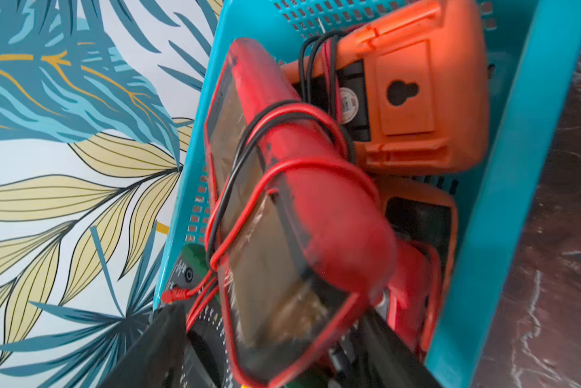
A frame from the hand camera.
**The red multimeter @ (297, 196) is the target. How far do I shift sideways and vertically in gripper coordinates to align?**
right 0.9 cm, up 4.0 cm

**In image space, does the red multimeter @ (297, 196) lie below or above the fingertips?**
above

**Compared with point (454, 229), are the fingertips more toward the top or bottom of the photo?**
bottom

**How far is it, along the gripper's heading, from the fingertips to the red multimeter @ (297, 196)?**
~1.1 cm

